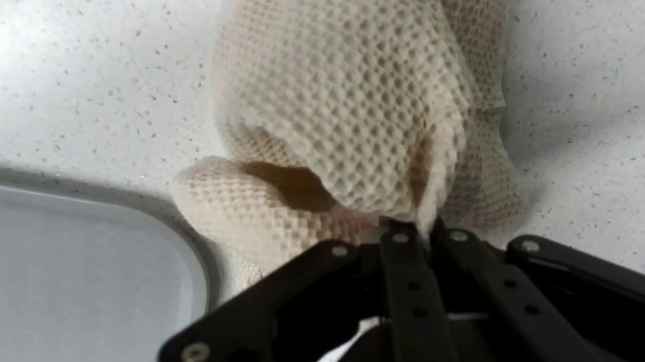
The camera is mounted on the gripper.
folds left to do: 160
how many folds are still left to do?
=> 160 folds
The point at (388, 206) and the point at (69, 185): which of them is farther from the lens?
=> point at (69, 185)
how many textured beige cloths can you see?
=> there is one.
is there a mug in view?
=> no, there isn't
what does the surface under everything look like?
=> white with dark speckles
